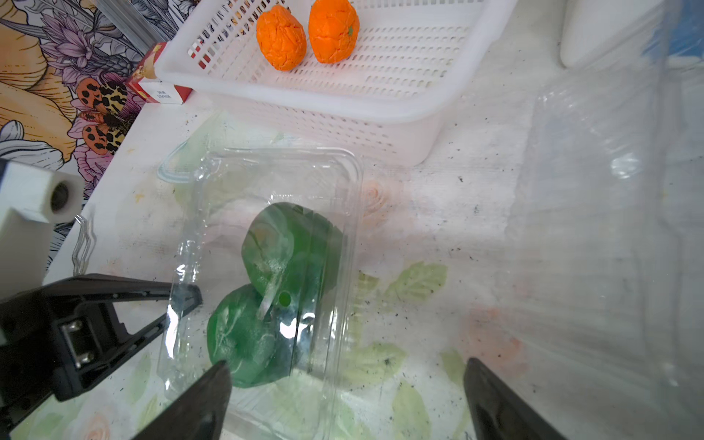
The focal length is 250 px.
<question>Current distance from fingertips to the white basket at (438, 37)?
A. 9.3 inches B. 6.5 inches C. 13.4 inches D. 19.3 inches</question>
<answer>C</answer>
<question>Left or right: where is the container at (245, 182) relative to the jaws?
A. right B. left</question>
<answer>B</answer>
<question>How much reach is still needed along the approach axis to get level with the container at (245, 182)?
A. 9.6 inches B. 20.0 inches</question>
<answer>A</answer>
<question>What movement along the gripper's own three axes takes its tips to the orange fruit at (279, 29)?
A. right by 3.5 inches; up by 6.3 inches; forward by 12.9 inches B. right by 3.5 inches; down by 6.3 inches; forward by 12.9 inches C. left by 3.5 inches; up by 6.3 inches; forward by 12.9 inches D. left by 3.5 inches; down by 6.3 inches; forward by 12.9 inches</question>
<answer>C</answer>
